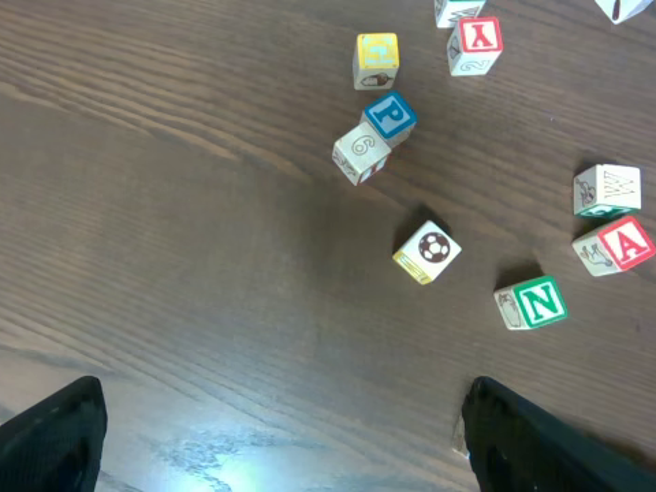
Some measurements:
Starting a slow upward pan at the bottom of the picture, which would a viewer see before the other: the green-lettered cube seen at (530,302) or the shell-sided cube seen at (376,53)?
the green-lettered cube
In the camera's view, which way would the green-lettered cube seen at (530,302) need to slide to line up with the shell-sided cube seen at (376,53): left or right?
left
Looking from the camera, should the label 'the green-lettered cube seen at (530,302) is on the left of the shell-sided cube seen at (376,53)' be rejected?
yes
